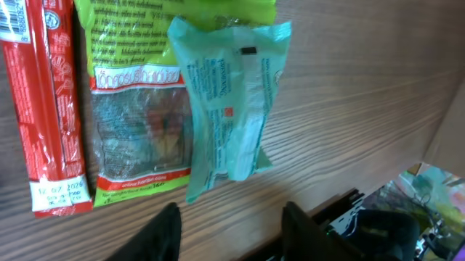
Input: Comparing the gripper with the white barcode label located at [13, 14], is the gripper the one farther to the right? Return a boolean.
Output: true
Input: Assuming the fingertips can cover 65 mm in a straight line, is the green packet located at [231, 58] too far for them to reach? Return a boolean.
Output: true
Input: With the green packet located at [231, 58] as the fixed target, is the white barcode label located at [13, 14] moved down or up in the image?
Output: down
